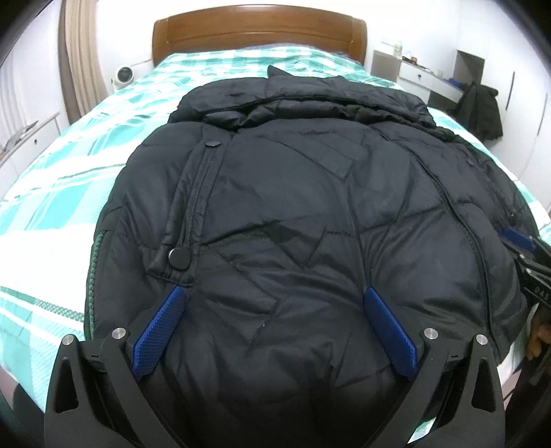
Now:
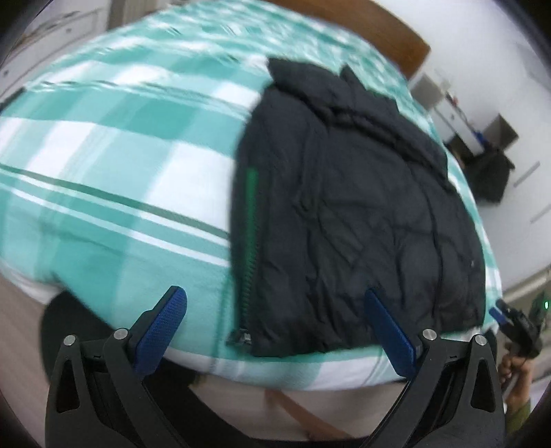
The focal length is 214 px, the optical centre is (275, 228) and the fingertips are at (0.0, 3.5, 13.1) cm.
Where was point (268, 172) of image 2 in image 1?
[110, 233]
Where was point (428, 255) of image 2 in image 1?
[447, 242]
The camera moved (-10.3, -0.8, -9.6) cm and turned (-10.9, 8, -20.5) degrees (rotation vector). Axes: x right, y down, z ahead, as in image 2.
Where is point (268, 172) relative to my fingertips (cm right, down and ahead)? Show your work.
In image 1: (110, 233)
Lens distortion: too large to triangulate
Depth ≈ 17.6 cm
Right of the camera = (x - centre x) × depth / focal length = (268 - 275) × 17.6 / 214 = -0.6 cm
Down from the camera = (y - centre y) × depth / focal length = (172 - 228) × 17.6 / 214 = -4.6 cm
Offset = (right, down, depth) - fingertips = (-0.6, -4.6, 17.6) - (0.0, 3.5, 13.1) = (-0.6, -8.1, 4.5) cm
If I closed now, would that point be between the fingertips? no
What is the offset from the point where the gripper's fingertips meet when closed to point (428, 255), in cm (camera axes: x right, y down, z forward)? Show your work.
In image 1: (447, 242)
Lens distortion: too large to triangulate
Depth ≈ 20.7 cm
Right of the camera ≈ 18.5 cm
Down from the camera ≈ 3.3 cm
Offset = (right, down, depth) - fingertips = (18.5, 3.3, 20.7) - (0.0, 3.5, 13.1) = (18.5, -0.2, 7.6) cm
If I closed now, would that point be between the fingertips? no
